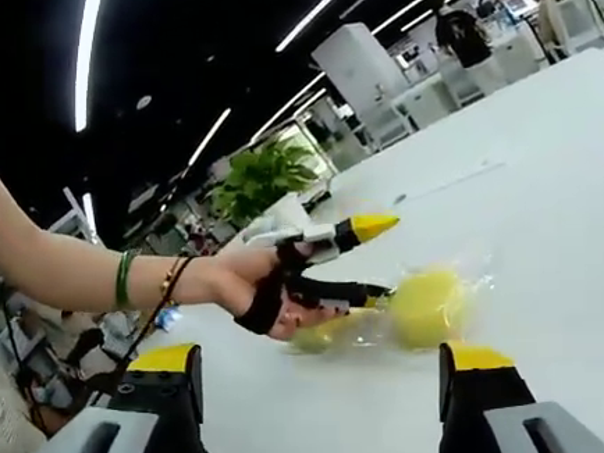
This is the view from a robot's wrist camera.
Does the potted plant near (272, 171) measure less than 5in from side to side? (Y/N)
N
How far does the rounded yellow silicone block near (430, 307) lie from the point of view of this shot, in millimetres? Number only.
248
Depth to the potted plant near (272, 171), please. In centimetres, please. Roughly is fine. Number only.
92
